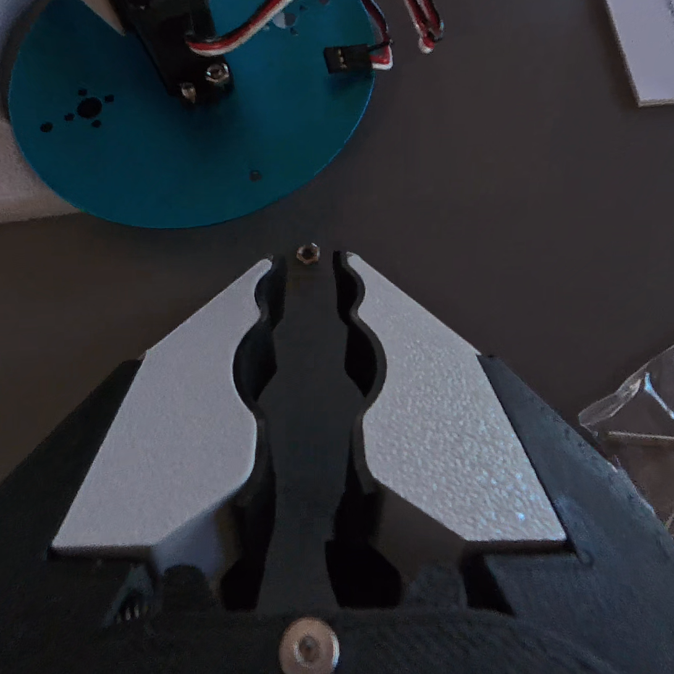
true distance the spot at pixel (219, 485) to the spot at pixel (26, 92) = 15.3 centimeters
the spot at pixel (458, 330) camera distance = 15.3 centimeters
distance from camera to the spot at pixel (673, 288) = 15.8 centimeters
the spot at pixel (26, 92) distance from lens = 15.2 centimeters
